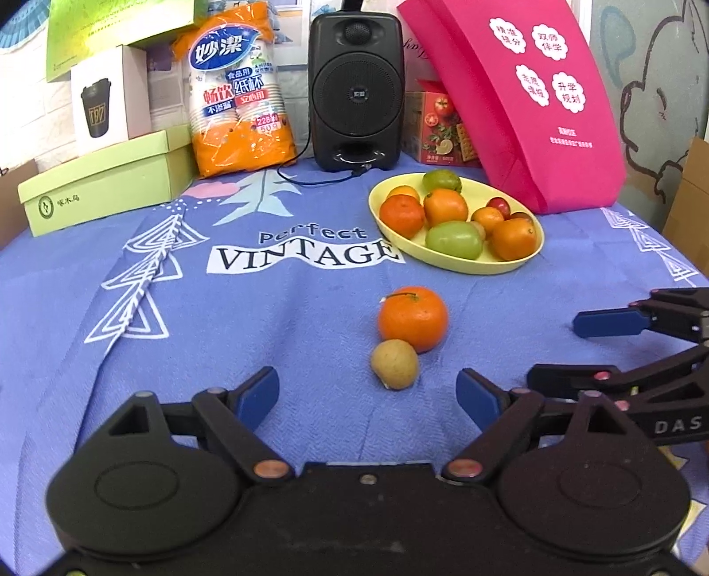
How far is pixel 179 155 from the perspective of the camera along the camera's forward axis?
0.360 m

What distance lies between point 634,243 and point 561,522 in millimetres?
449

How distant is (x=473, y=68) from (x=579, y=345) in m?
0.352

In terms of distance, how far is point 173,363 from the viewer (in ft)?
0.569

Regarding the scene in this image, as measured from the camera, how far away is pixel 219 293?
0.225 metres

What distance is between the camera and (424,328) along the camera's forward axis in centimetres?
18.1

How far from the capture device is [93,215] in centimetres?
32.5

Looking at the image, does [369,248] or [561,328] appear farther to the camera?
[369,248]

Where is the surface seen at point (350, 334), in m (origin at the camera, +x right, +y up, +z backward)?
(-0.010, -0.026, -0.205)

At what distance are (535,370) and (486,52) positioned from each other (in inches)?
15.78

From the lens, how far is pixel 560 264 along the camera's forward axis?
0.926 ft

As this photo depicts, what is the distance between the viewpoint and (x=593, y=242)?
1.058ft

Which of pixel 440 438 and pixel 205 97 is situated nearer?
pixel 440 438

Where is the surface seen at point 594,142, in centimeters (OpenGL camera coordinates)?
(36.9, 24.2, -40.0)

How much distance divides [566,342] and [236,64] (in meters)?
0.500

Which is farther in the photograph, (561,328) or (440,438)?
(561,328)

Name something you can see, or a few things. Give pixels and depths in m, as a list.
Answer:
- speaker (356, 89): 0.367 m
- yellow plate (443, 262): 0.262 m
- small brownish kiwi (395, 364): 0.165 m
- cup pack (239, 98): 0.374 m
- pink bag (532, 111): 0.350 m

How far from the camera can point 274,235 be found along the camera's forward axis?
11.74 inches
